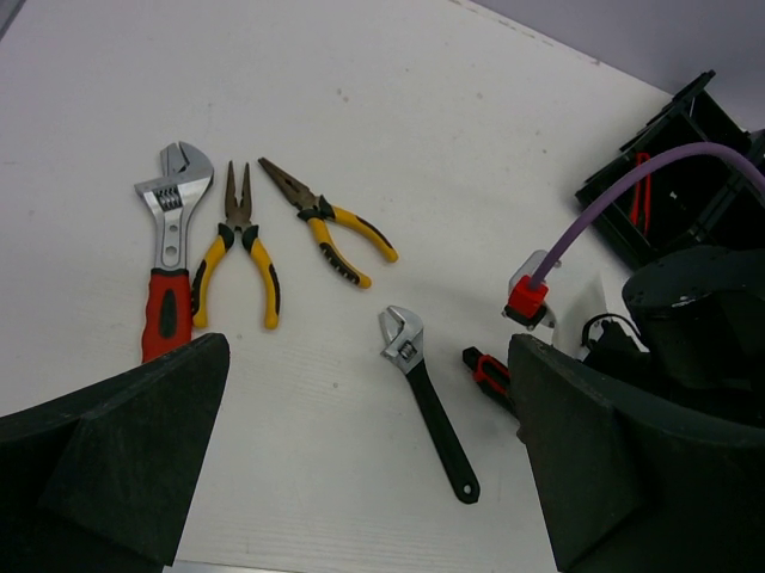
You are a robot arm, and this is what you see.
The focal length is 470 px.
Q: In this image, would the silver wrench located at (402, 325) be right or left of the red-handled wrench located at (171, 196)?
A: Right.
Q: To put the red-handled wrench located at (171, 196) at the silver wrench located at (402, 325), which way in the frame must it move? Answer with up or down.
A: Down.
